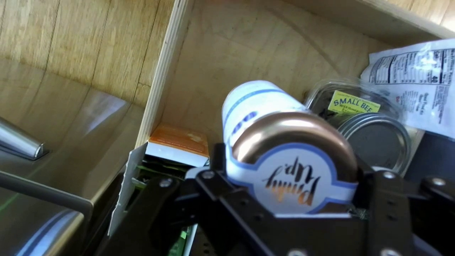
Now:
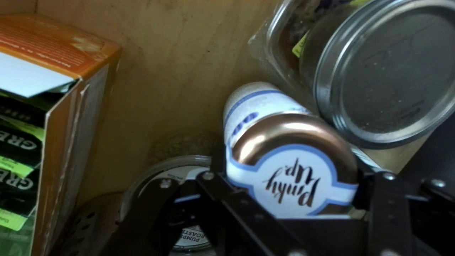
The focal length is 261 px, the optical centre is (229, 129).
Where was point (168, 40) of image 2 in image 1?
hidden
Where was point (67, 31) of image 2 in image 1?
[182, 130]
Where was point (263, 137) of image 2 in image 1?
moved
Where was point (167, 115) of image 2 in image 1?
hidden
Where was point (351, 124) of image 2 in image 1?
hidden
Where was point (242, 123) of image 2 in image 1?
moved
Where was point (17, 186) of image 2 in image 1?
hidden
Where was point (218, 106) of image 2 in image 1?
hidden
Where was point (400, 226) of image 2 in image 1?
on the gripper
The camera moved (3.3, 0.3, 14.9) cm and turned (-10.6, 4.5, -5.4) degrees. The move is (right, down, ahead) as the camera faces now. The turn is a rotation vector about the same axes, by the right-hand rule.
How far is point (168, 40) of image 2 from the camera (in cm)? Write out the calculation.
Same point in image 1: hidden, so can't triangulate
Estimated depth: about 23.0 cm
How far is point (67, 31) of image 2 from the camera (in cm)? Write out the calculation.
Same point in image 1: (182, 130)
Lens distortion: small
Corrected for the turn = (182, 130) rotated by (10.6, -4.5, 5.4) degrees = (162, 75)
Disparity in x = 162 - 67 = 95 px
Pixels from centre = 162 - 229 = -67 px
Depth = (focal length * move right - pixels from centre * move ahead) / disparity = (261 * 3.3 - (-67) * 14.9) / 95 = (861.3 - (-998.3)) / 95 = 1859.6 / 95 = 19.6 cm
